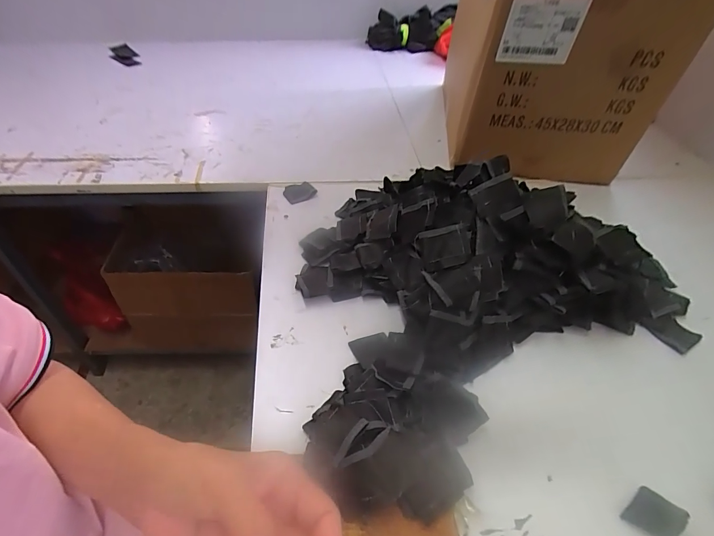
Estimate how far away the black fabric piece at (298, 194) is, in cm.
67.8
